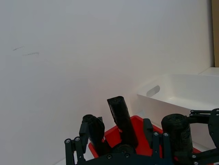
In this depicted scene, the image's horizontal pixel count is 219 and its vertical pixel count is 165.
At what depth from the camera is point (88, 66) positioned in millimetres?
459

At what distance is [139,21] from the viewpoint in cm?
52.9

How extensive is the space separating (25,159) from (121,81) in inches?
15.76

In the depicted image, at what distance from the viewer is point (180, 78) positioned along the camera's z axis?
53.3cm

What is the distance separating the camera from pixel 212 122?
209 mm

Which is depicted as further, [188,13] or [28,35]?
[188,13]

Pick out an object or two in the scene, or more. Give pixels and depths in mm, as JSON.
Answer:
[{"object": "white box", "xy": [177, 90], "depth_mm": 560}]

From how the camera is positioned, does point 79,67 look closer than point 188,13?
Yes

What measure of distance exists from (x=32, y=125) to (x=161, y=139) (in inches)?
15.40

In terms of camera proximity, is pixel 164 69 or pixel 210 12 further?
pixel 210 12

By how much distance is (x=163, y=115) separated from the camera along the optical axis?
412 millimetres

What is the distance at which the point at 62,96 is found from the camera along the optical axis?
1.419 ft

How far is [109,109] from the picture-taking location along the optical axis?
1.690ft

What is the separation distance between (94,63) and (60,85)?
134 millimetres

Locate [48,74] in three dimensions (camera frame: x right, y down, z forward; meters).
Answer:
(-0.186, -0.019, 0.407)

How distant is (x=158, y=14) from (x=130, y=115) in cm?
44.2

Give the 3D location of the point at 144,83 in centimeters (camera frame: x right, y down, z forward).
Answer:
(15.0, 1.2, 58.0)

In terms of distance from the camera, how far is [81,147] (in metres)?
0.151
